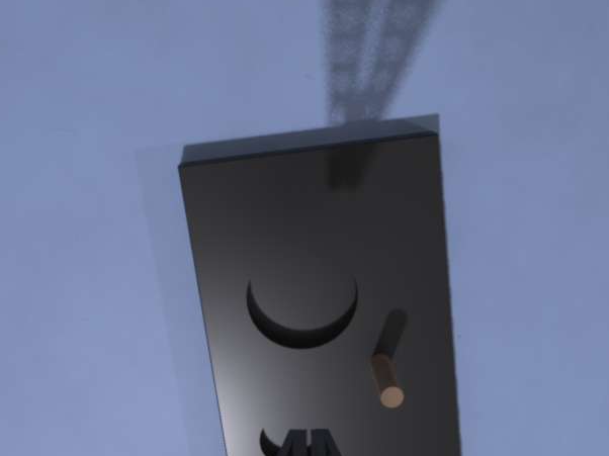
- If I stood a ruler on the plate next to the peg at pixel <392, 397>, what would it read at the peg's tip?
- 0.024 metres.
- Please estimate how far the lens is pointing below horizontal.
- 75°.
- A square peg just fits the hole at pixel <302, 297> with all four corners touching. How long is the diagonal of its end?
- 0.038 metres.
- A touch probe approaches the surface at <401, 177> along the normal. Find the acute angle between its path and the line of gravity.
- 0°.
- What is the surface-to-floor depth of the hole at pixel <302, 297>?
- 0.006 metres.
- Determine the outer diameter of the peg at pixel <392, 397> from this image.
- 0.007 metres.
